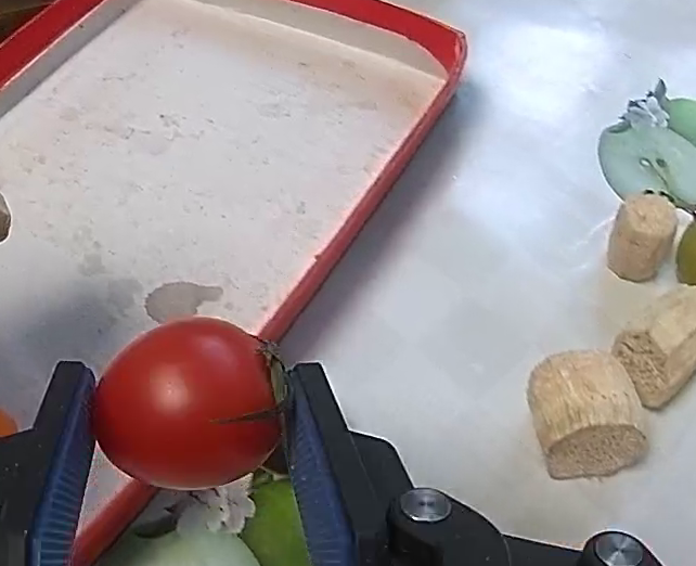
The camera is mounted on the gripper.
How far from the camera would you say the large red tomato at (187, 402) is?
Approx. 10.8 cm.

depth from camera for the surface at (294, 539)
Approx. 19.3 cm.

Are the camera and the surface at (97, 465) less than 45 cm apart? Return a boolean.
True

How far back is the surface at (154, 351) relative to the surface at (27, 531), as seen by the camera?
Approx. 4.0 cm.

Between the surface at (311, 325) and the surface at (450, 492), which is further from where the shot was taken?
The surface at (311, 325).

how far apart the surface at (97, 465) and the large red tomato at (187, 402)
Approx. 11.7 cm.

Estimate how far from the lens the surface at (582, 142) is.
Approx. 28.8 cm.

